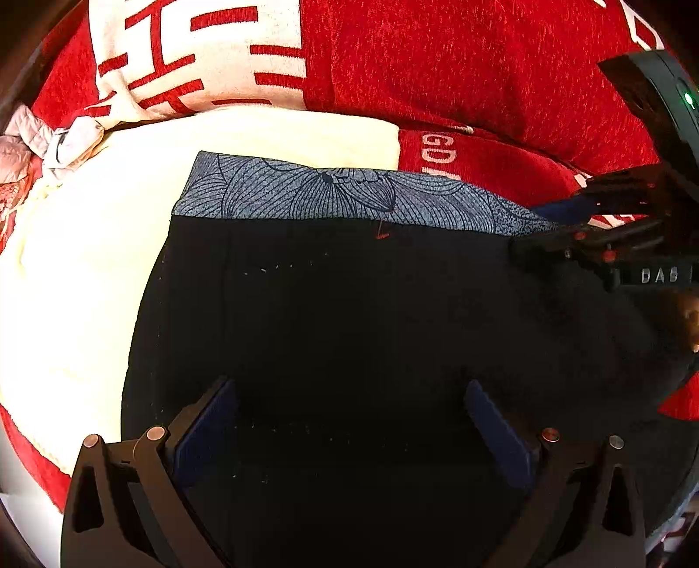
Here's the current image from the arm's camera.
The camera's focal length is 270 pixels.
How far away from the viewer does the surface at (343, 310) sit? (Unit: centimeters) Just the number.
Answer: 13.1
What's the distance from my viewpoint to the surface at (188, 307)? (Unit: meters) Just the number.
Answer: 0.127
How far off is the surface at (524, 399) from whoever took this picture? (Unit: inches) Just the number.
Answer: 4.4
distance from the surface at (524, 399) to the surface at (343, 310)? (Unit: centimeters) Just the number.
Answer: 10.6
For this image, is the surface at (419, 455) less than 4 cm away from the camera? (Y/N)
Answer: N.
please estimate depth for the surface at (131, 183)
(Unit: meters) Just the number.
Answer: 0.178
